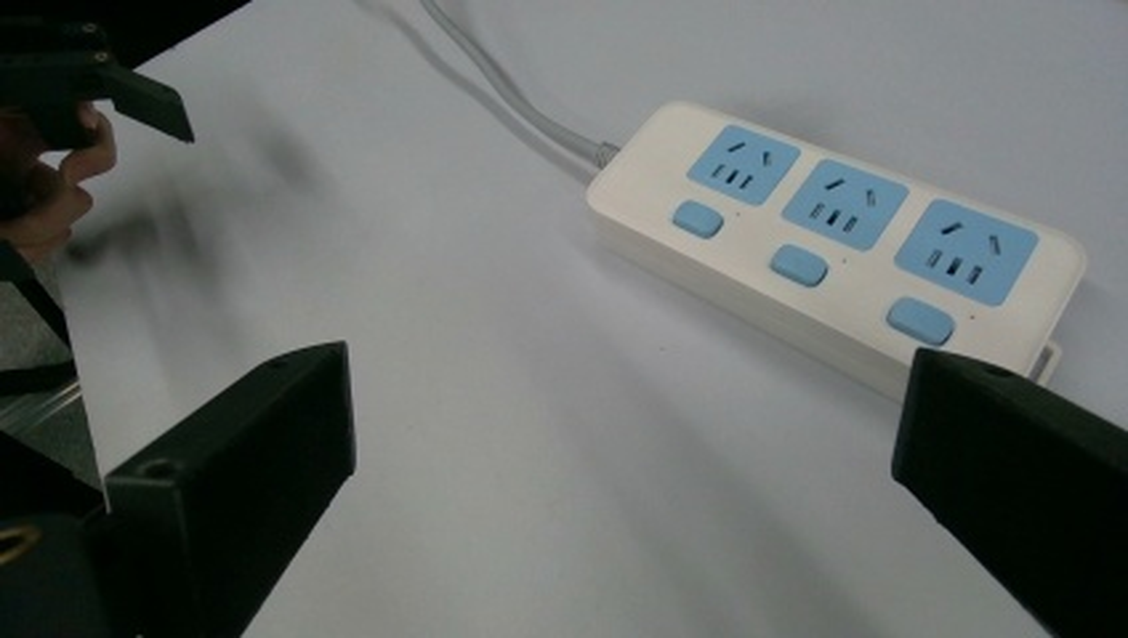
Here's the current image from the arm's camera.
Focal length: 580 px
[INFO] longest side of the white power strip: 17 centimeters
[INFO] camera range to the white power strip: 20 centimeters
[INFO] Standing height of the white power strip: 3 centimeters
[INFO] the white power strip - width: 8 centimeters
